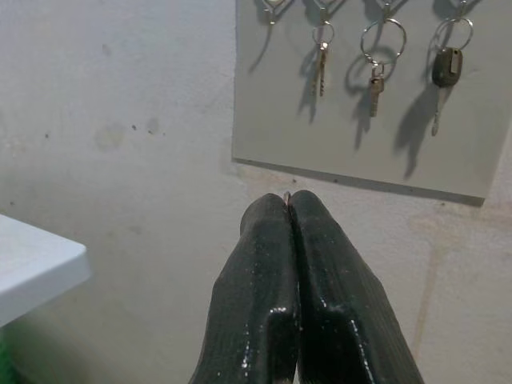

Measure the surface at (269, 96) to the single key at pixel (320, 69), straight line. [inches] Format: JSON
{"estimate_in": 2.7}

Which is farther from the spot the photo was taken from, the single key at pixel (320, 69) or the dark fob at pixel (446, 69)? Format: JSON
{"estimate": "single key"}

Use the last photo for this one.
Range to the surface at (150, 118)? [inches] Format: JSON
{"estimate_in": 19.4}

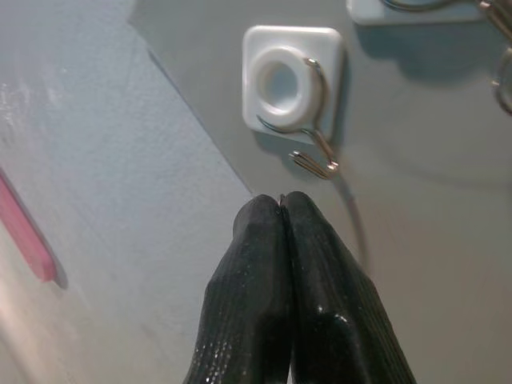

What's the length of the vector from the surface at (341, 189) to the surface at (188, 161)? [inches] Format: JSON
{"estimate_in": 3.9}

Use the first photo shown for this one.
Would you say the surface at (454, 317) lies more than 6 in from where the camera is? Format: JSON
{"estimate": true}

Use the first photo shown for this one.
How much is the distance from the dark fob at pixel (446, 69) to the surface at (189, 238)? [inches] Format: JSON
{"estimate_in": 16.0}

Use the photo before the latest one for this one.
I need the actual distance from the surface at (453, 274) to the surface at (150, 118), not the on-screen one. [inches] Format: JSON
{"estimate_in": 17.7}

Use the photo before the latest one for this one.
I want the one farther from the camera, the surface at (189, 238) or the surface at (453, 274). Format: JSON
{"estimate": "surface at (189, 238)"}

